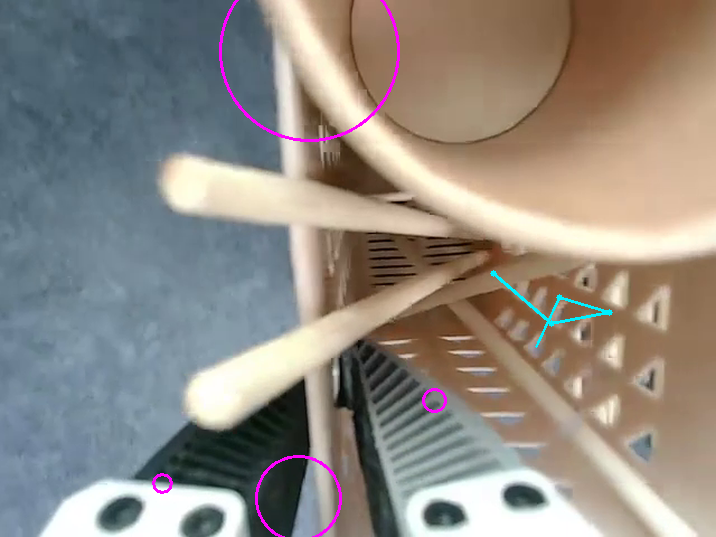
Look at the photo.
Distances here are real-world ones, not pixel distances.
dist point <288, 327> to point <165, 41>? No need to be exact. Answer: 13 cm.
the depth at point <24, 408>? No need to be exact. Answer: 26 cm.
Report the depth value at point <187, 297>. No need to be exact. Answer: 24 cm.
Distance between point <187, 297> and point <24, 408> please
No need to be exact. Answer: 11 cm.
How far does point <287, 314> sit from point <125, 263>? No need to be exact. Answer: 8 cm.
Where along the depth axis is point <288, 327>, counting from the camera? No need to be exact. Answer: 24 cm.
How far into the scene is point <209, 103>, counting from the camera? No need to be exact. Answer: 22 cm.
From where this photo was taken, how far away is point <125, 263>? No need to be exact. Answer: 24 cm.
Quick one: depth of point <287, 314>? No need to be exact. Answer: 24 cm.
